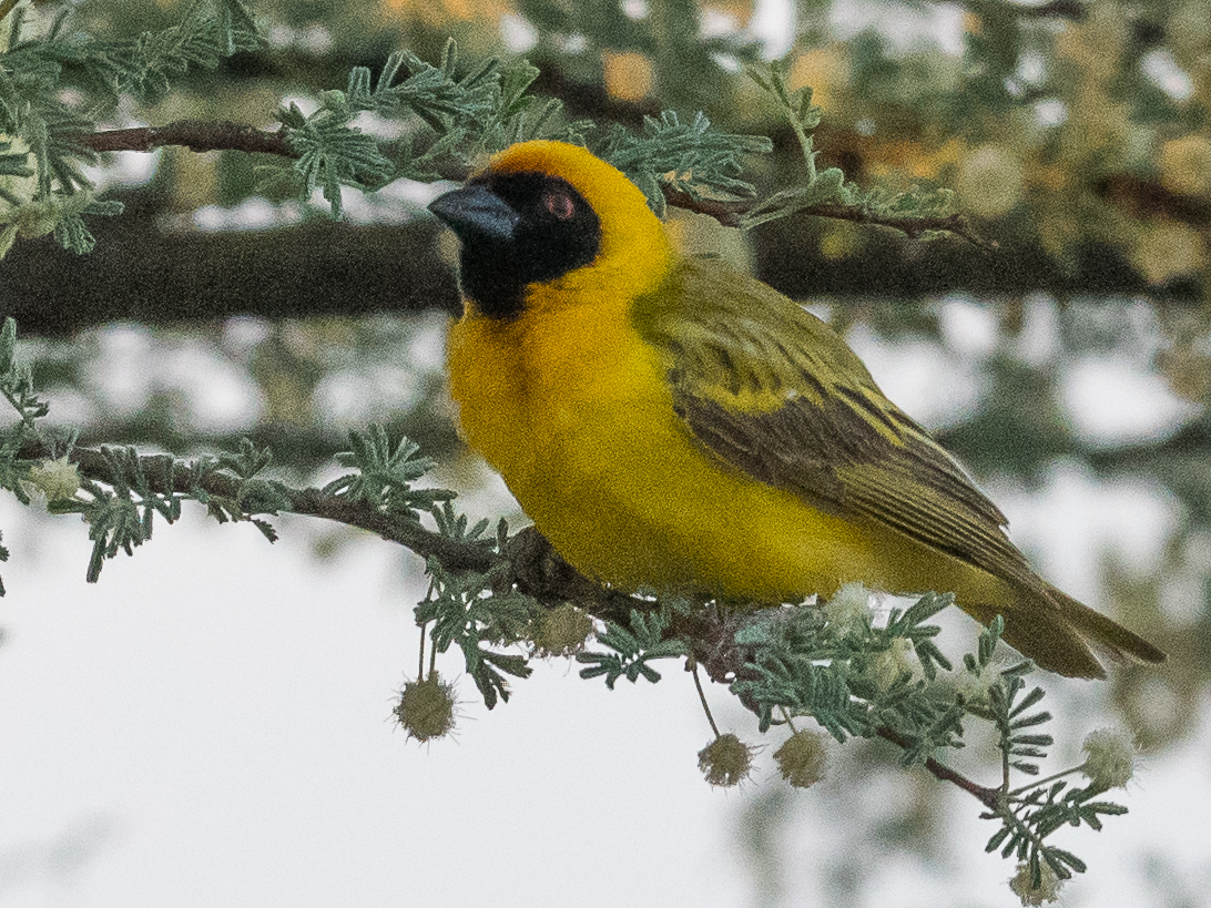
I need the width of the yellow weaver bird @ 708,422. Round it. -> 0.05 m
How far away from the viewer does the yellow weaver bird @ 708,422 sit? Round it. -> 0.40 m
